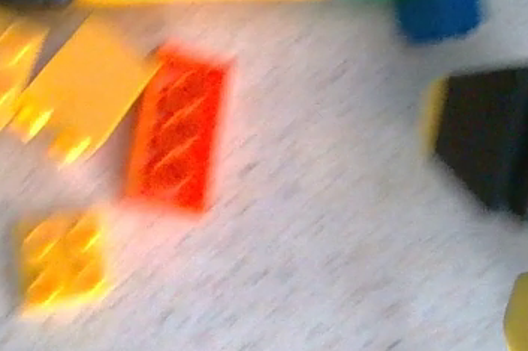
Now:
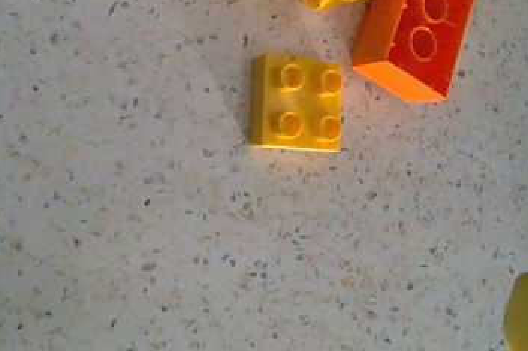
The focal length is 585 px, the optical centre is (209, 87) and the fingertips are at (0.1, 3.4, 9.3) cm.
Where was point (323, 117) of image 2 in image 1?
[79, 271]
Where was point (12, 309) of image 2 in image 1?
out of view
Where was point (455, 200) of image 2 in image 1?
[260, 293]
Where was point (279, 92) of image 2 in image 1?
[30, 258]
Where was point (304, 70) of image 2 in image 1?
[53, 231]
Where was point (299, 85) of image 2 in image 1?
[50, 247]
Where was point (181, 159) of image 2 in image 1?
out of view
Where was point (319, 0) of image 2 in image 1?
[64, 154]
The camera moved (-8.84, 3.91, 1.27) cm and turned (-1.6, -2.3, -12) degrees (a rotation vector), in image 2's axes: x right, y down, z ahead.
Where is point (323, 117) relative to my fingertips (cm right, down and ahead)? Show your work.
In image 1: (79, 271)
Lens distortion: small
Corrected for the turn = (79, 271) rotated by (1.6, 2.3, 12) degrees = (71, 224)
Parallax in x = 71 - 323 = -252 px
Pixels from centre = 71 - 209 = -138 px
Depth = (focal length * move right - pixels from centre * move ahead) / parallax = (585 * (-8.84) - (-138) * 1.27) / (-252) = (-5171.4 - (-175.26)) / (-252) = -4996.14 / (-252) = 19.8 cm
Right of the camera = (x - centre x) * depth / focal length = (323 - 209) * 19.8 / 585 = 3.9 cm
Down from the camera = (y - centre y) * depth / focal length = (117 - 87) * 19.8 / 585 = 1.0 cm
Offset = (right, down, depth) - fingertips = (3.9, 1.0, 19.8) - (0.1, 3.4, 9.3) = (3.8, -2.4, 10.5) cm
Is that point where the fingertips would close? no
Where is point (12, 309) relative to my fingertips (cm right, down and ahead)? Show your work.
In image 1: out of view, so can't triangulate
Depth: about 16.5 cm
Right of the camera = (x - centre x) * depth / focal length = (12 - 209) * 16.5 / 585 = -5.6 cm
Down from the camera = (y - centre y) * depth / focal length = (309 - 87) * 16.5 / 585 = 6.3 cm
Offset = (right, down, depth) - fingertips = (-5.6, 6.3, 16.5) - (0.1, 3.4, 9.3) = (-5.7, 2.9, 7.2) cm
Is that point where the fingertips would close? no
